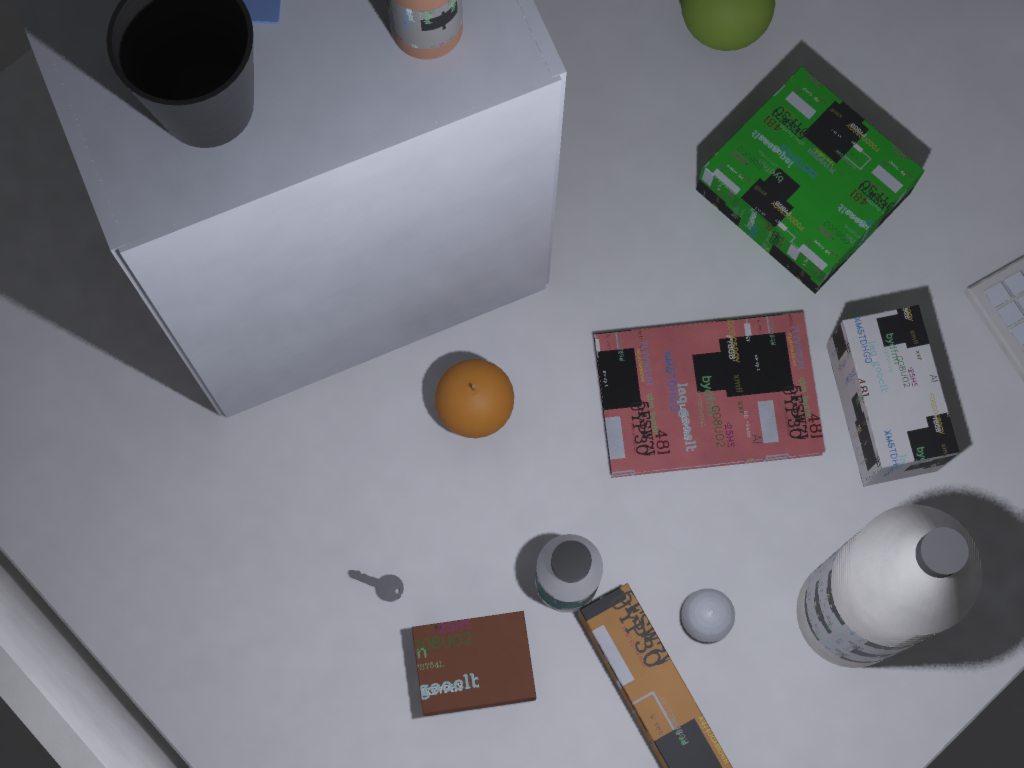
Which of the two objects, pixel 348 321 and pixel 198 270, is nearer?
pixel 198 270

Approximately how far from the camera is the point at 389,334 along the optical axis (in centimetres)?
143.5

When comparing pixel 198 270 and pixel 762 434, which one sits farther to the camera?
pixel 762 434

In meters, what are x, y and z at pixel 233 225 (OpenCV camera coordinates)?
(-0.169, -0.096, 1.089)

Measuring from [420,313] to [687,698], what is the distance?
14.30 inches

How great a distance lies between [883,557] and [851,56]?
545 mm

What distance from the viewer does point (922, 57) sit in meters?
1.549

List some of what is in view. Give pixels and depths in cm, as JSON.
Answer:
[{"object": "box", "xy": [473, 663], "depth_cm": 139.1}, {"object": "ball", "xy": [708, 615], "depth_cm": 138.8}]

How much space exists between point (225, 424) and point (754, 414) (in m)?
0.430

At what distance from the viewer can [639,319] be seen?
1.490 metres

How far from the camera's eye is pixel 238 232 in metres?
1.103

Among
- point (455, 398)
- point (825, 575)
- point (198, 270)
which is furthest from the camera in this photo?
point (455, 398)

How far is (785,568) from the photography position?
1439 mm

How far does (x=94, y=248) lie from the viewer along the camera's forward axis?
1503mm

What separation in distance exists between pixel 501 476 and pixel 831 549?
0.890 feet

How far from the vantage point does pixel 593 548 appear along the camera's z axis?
1361mm

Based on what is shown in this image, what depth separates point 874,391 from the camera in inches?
55.01

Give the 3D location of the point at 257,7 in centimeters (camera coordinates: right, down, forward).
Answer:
(-15.5, -22.9, 109.4)
